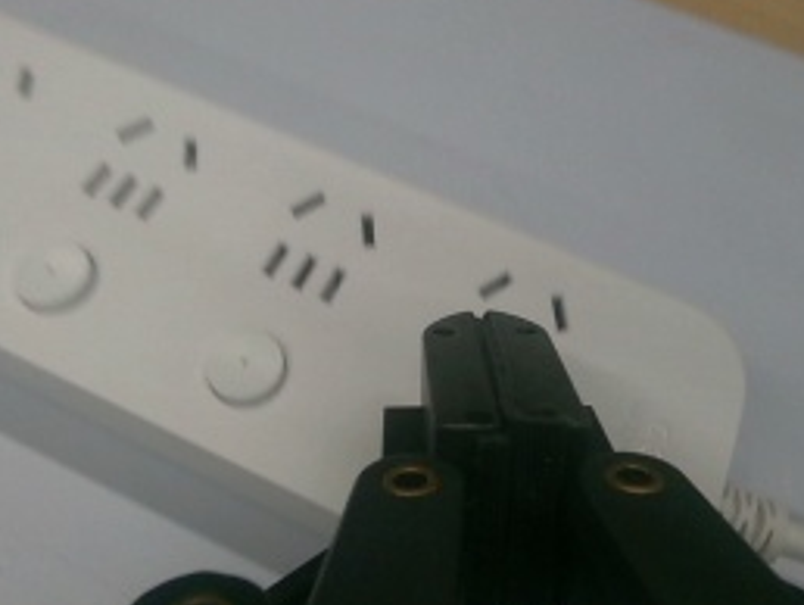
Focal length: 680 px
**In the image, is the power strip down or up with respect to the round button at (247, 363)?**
Up

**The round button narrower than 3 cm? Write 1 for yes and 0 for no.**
1

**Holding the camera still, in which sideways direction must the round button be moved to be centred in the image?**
Right

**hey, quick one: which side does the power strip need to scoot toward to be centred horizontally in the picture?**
Right

